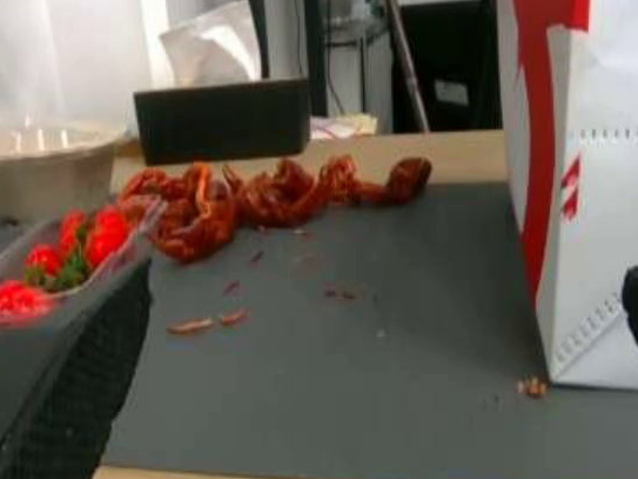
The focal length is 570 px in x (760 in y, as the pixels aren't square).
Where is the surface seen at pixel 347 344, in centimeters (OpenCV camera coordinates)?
(1.8, 4.8, 34.9)

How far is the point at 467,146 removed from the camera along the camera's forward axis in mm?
742

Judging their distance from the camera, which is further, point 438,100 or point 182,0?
point 438,100

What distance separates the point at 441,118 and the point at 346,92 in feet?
3.485

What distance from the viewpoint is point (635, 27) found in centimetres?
24.3

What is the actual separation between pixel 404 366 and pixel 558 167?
0.116 m

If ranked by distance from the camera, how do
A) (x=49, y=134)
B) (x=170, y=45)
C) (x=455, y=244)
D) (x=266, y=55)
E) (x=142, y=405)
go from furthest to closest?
(x=266, y=55), (x=170, y=45), (x=49, y=134), (x=455, y=244), (x=142, y=405)

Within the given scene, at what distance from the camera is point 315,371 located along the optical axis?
0.327m

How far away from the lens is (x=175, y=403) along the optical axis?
31.4 centimetres

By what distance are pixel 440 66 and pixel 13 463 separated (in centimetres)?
283.0

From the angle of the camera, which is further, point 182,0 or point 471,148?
point 182,0

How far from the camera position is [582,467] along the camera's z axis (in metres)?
0.241

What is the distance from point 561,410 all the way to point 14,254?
40.5 cm

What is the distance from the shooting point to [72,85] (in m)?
0.897

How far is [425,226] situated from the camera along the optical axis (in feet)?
1.658

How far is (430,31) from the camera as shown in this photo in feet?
8.958

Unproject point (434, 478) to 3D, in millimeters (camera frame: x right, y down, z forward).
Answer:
(50, 78, 245)

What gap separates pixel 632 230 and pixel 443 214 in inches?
10.48

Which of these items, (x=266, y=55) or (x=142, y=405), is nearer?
(x=142, y=405)

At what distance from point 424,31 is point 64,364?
110.71 inches

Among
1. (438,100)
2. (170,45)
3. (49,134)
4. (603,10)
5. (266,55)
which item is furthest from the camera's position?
(438,100)

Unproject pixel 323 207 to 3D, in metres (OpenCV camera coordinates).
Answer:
(0.005, -0.023, 0.558)

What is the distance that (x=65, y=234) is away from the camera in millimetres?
463
